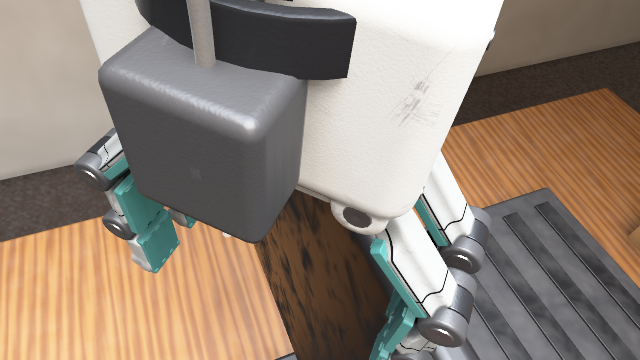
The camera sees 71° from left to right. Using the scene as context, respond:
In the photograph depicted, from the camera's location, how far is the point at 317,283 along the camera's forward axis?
0.38 meters

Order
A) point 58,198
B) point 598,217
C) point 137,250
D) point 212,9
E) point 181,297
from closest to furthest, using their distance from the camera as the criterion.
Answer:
point 212,9, point 137,250, point 181,297, point 598,217, point 58,198

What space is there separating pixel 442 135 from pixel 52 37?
176.7cm

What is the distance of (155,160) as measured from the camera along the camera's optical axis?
3.39 inches

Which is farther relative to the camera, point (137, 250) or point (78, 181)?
point (78, 181)

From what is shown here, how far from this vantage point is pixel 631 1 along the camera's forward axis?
2670 mm

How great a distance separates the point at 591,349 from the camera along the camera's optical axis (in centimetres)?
79.9

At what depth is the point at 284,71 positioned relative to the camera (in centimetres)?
7.7

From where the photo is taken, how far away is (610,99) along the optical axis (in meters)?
1.31

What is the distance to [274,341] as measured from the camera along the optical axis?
77.9 cm

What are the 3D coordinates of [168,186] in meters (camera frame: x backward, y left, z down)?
(-0.091, 0.031, 0.001)

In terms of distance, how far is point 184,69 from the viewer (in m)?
0.08

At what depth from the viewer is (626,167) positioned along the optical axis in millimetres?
1138

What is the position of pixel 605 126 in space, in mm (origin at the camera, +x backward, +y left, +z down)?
(-1234, -784, -147)

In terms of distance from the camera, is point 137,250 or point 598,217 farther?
point 598,217

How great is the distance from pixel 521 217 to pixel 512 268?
14.3 cm

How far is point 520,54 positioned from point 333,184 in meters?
2.88

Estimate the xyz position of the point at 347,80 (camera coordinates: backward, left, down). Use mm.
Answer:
(-81, -5, -18)

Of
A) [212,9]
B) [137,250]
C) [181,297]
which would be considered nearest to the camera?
[212,9]

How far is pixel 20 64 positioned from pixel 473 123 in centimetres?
149.5

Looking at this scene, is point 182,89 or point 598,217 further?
point 598,217

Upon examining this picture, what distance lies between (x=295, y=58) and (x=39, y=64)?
1.82m

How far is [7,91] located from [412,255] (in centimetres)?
188.4
